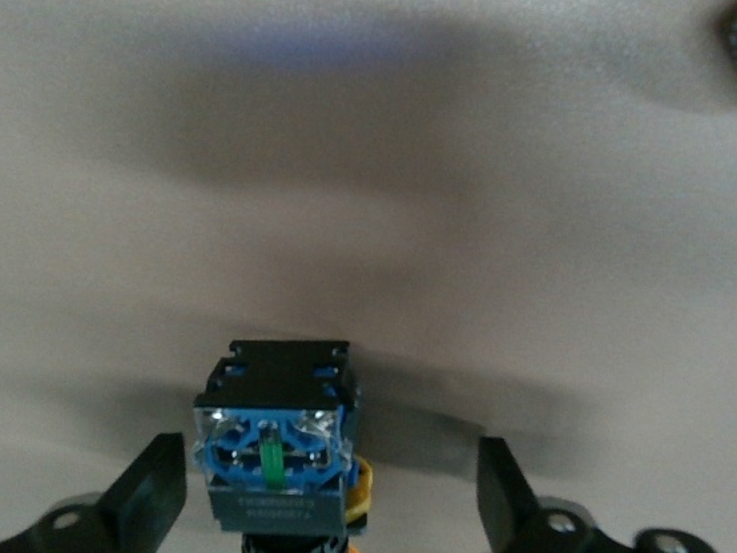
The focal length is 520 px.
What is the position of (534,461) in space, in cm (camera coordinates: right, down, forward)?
(4.9, 5.4, 15.1)

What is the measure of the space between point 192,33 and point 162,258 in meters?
0.05

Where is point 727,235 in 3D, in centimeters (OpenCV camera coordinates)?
(8.5, -1.0, 12.0)

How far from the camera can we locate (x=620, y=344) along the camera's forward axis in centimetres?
13.4

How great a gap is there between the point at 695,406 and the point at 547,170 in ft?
0.27

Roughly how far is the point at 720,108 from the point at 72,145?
0.474ft

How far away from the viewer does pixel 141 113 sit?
11.4cm

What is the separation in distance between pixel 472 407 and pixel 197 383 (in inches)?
3.04

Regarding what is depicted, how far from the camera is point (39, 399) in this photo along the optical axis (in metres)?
0.15

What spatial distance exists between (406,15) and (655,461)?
139 mm

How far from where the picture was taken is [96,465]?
0.525 ft

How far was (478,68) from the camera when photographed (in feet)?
0.35

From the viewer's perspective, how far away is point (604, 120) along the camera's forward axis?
0.362 ft

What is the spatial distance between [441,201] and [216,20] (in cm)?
6.2

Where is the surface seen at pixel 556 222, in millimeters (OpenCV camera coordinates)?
(44, -13, 121)

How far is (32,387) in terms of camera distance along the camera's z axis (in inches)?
5.84

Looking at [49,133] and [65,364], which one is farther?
[65,364]

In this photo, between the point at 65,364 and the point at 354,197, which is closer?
the point at 354,197

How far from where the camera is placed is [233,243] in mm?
126

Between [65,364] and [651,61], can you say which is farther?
[65,364]

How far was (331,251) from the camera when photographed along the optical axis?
0.415 ft
